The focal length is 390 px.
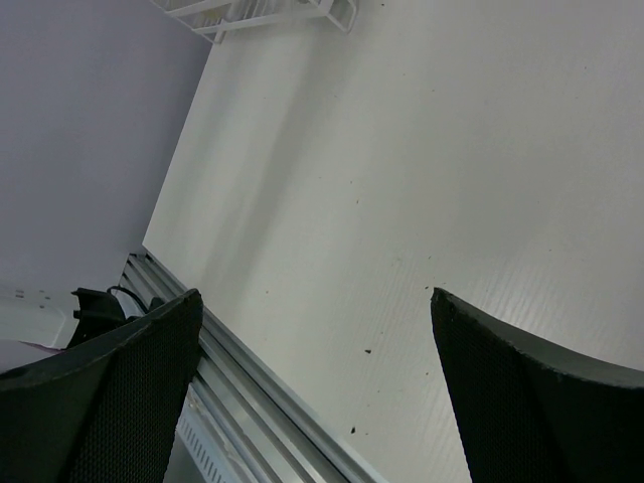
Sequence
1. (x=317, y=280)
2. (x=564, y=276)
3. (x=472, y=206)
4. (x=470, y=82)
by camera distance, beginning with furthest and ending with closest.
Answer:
(x=317, y=280), (x=470, y=82), (x=472, y=206), (x=564, y=276)

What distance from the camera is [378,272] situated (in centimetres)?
35.9

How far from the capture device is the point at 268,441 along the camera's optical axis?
0.410 metres

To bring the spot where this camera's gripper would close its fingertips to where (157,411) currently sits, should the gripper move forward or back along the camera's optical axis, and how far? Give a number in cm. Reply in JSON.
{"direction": "back", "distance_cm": 4.2}

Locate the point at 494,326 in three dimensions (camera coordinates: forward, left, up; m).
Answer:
(0.103, -0.046, -0.022)

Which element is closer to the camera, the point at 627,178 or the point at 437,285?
the point at 627,178

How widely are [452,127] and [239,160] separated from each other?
1.139ft

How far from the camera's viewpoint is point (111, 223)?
80.7 centimetres

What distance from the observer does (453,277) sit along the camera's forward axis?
30.6 cm

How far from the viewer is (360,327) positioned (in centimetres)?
36.0

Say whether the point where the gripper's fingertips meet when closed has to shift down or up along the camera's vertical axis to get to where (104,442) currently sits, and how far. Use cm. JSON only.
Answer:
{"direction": "down", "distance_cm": 2.1}

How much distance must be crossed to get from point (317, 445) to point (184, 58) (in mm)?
768

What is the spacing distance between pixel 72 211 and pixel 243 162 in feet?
1.345

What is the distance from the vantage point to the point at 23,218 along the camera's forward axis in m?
0.714

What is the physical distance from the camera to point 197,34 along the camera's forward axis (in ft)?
2.644

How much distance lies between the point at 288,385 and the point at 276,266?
13.7 cm

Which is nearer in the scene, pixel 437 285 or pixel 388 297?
pixel 437 285

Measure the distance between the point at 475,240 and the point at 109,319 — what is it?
0.469 metres

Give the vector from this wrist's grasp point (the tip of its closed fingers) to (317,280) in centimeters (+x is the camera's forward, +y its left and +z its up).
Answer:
(26.5, 0.1, -1.9)

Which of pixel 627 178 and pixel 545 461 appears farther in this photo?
pixel 627 178

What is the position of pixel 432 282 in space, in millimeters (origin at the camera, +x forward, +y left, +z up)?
(318, -91, -32)

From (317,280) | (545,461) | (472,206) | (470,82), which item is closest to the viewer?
(545,461)

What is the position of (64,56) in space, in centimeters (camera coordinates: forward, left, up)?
(68.4, 44.9, 32.7)

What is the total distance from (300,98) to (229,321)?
0.308 m

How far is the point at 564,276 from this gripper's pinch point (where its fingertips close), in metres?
0.189

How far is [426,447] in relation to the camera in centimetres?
29.1

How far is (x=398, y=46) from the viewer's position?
408 millimetres
